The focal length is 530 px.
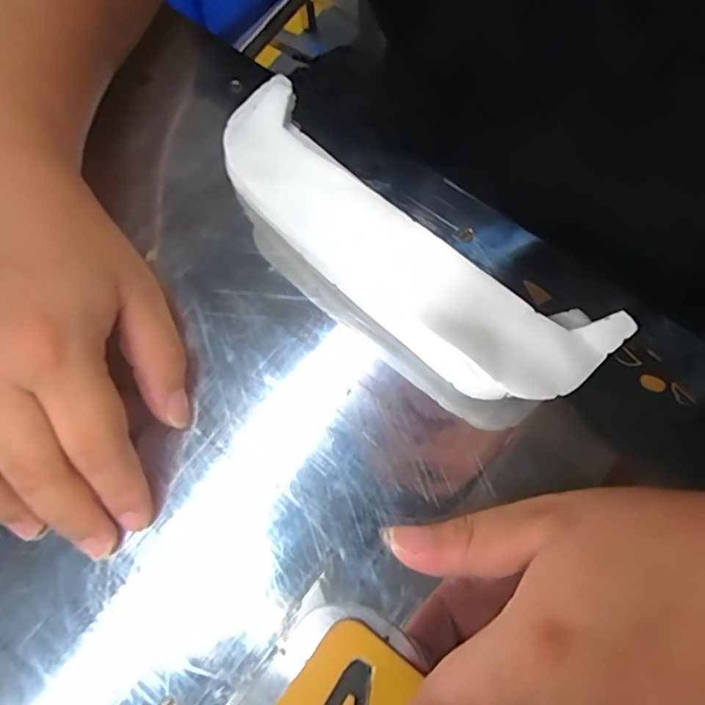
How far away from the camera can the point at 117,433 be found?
210mm

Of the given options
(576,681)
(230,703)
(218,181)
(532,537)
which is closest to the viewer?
(576,681)

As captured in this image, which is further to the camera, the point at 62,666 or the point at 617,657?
the point at 62,666

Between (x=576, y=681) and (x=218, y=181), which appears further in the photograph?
(x=218, y=181)

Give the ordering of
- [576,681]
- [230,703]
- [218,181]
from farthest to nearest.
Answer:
[218,181]
[230,703]
[576,681]

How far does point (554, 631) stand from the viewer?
0.513ft

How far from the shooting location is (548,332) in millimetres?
220

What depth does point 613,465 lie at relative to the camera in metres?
0.37

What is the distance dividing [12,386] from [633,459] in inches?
14.35

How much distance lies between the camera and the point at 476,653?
170mm

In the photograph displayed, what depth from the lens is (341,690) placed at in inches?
8.38

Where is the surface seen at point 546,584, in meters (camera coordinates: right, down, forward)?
(0.061, 0.073, 0.169)

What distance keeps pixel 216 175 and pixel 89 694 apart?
0.25 m

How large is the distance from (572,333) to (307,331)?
0.399 ft

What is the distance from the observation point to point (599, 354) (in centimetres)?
21.6

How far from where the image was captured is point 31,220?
8.20 inches

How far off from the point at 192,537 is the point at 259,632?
0.163ft

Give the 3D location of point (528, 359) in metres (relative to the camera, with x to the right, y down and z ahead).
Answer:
(0.072, 0.003, 0.218)

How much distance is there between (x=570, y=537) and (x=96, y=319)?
191mm

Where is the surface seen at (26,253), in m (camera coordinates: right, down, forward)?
(-0.124, -0.038, 0.203)

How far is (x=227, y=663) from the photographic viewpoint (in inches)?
8.68

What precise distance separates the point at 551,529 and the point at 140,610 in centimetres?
17.3

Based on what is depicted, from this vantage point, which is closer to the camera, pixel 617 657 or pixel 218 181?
pixel 617 657
